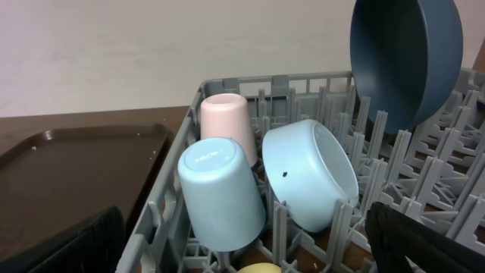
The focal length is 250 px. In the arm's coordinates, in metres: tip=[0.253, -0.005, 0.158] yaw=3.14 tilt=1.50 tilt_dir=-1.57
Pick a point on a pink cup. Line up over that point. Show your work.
Pink cup: at (224, 112)
Where the gripper would land: below the image
Gap right in the image ≈ -0.021 m
Gap up in the image ≈ 0.188 m
Image right, in the arm's axes = (cos(yaw), sin(yaw)) = (cos(3.14), sin(3.14)) = (-1.000, 0.002)
Image up, in the arm's axes = (-sin(yaw), cos(yaw)) = (-0.002, -1.000)
Move = gap right · image right + gap up · image up = -0.021 · (-1.000, 0.002) + 0.188 · (-0.002, -1.000) = (0.021, -0.188) m
New position = tip + move = (0.253, -0.005) + (0.021, -0.188) = (0.274, -0.193) m
Distance to move = √(0.021² + (-0.188)²) = 0.189 m
Lined up to begin with (within 0.02 m)? 0.189 ≥ 0.02, so no
